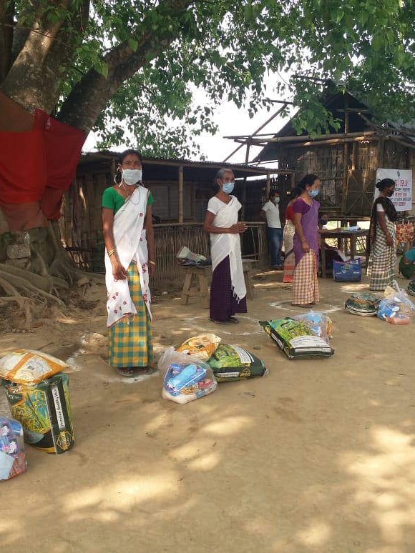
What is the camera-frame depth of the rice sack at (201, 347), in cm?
398.4
